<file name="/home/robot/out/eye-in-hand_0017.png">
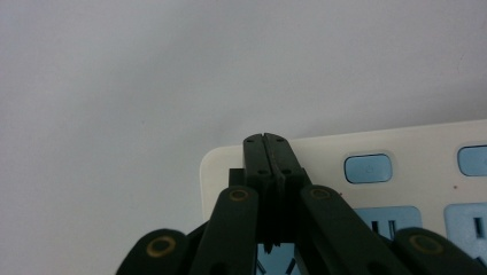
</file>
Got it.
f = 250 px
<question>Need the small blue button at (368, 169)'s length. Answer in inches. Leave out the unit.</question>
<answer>0.7</answer>
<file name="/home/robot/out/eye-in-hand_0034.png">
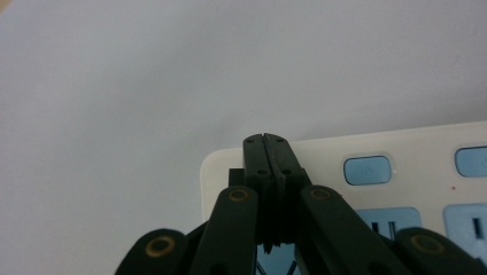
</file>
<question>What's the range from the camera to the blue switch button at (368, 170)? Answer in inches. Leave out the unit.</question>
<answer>4.1</answer>
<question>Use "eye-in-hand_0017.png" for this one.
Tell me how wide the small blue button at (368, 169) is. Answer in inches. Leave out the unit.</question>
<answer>0.4</answer>
